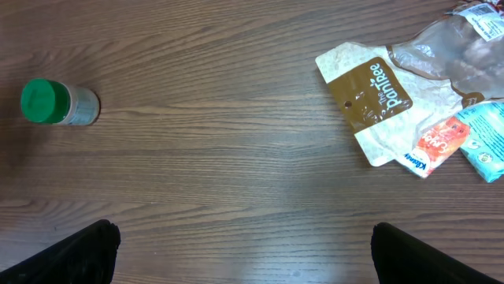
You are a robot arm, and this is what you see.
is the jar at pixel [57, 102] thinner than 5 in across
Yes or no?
Yes
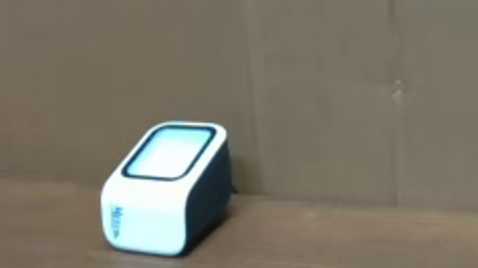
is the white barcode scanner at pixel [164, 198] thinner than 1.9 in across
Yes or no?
No
